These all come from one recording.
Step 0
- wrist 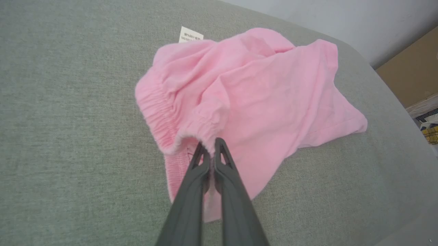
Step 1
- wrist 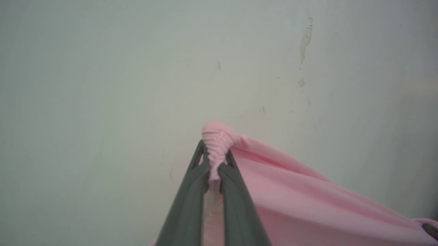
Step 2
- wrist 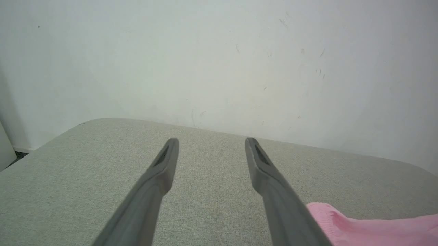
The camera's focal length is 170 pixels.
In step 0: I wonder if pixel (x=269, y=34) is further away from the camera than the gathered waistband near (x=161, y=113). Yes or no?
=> Yes.
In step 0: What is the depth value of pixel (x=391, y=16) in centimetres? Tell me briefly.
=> Pixel (x=391, y=16) sits about 64.1 cm away.
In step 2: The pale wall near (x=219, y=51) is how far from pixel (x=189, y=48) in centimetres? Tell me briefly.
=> ~9.4 cm
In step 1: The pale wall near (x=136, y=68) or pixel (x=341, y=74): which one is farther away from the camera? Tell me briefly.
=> Pixel (x=341, y=74) sits farther back.
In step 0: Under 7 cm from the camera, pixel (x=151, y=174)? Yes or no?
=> No.
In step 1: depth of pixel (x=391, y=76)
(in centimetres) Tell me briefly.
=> 49.1 cm from the camera.
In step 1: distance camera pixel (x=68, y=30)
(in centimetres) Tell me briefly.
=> About 24.2 cm from the camera.
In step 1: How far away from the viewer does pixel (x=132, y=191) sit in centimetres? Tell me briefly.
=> The depth is 29.9 cm.
